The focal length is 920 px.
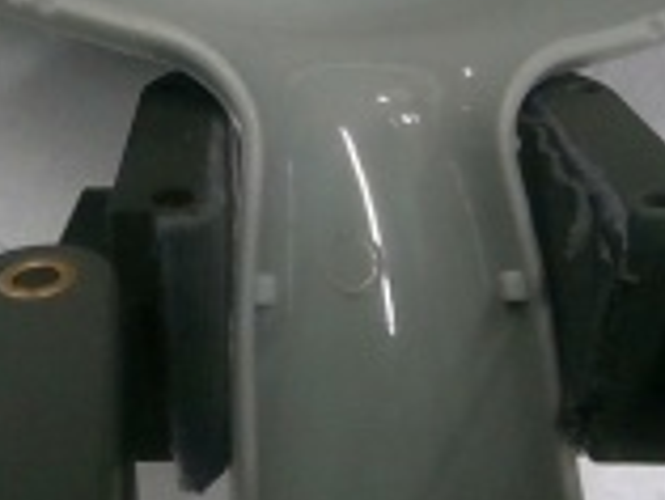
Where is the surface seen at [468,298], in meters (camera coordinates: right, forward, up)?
(0.013, 0.089, -0.005)

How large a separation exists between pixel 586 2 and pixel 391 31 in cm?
2.4

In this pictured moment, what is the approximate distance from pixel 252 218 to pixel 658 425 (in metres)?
0.04

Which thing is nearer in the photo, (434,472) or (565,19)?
(434,472)

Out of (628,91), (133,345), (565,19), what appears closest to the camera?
(133,345)

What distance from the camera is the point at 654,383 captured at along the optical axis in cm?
8.2

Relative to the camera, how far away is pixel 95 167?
0.12 metres

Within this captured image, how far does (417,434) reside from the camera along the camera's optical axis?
8.5cm

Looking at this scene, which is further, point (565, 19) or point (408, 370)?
point (565, 19)

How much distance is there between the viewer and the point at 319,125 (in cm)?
9.6

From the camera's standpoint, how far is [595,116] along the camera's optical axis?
0.299ft

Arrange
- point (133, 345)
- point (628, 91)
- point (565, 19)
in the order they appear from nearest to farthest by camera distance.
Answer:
1. point (133, 345)
2. point (565, 19)
3. point (628, 91)

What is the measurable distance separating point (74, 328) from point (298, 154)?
0.114ft

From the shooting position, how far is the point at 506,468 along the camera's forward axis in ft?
0.28

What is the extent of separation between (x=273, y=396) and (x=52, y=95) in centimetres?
5.9

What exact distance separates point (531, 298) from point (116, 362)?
1.65 inches

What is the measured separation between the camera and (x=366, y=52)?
0.345 ft

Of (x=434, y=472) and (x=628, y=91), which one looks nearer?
(x=434, y=472)

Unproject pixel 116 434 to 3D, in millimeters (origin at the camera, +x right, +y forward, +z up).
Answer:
(-14, 60, -12)

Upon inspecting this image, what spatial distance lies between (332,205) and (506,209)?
1.7 cm

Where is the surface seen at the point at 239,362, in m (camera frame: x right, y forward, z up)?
(-0.009, 0.086, -0.010)

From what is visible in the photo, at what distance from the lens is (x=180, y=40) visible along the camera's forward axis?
9.0 centimetres

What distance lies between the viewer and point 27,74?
0.12 m
